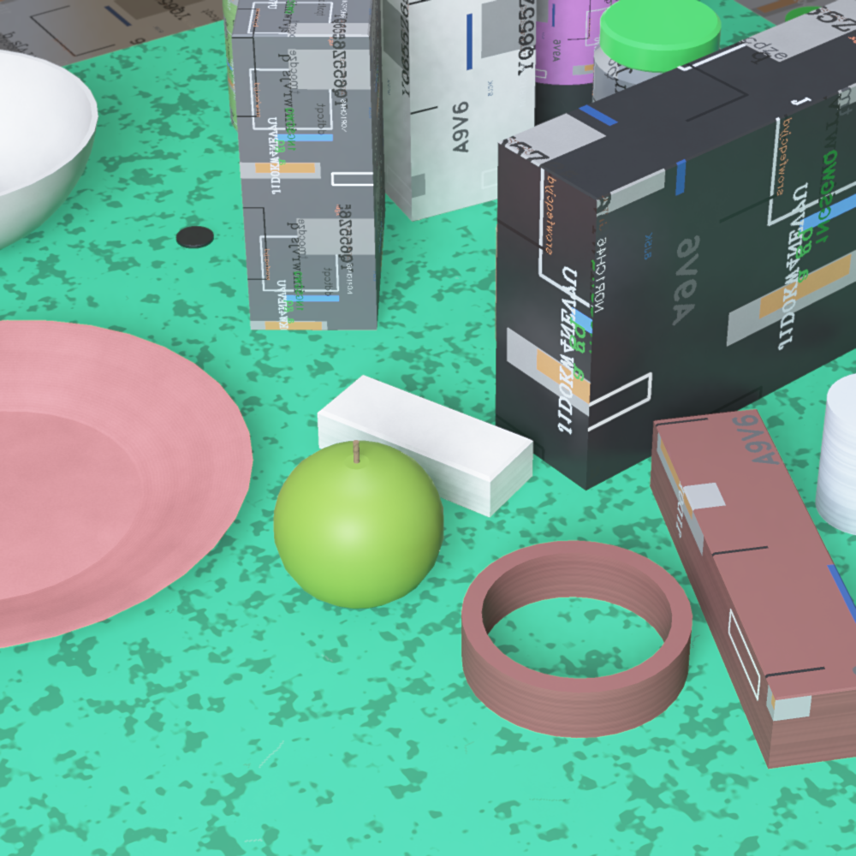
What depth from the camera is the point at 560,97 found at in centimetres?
125.4

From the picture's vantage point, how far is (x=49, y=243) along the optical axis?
1.201 metres

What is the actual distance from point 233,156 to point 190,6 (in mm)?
2245

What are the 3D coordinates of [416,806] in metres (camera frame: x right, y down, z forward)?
(-0.004, 0.143, 0.876)

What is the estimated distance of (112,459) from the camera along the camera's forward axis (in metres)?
1.045

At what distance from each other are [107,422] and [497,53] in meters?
0.286

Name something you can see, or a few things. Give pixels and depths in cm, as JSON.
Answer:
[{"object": "coin", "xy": [194, 237], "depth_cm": 120.0}, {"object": "block", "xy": [435, 439], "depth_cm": 102.4}]

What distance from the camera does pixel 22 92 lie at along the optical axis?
1.245 m

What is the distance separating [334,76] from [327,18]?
0.088 feet

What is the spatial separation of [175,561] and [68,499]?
8.2 cm

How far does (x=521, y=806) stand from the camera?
0.876 metres

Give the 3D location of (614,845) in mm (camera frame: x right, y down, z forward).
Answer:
(69, 154, 860)

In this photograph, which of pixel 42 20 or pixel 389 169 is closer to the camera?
pixel 389 169

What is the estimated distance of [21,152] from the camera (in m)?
1.244

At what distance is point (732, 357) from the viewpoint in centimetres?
105.3

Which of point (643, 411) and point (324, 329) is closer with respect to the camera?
point (643, 411)

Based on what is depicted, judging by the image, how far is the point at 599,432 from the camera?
1015mm
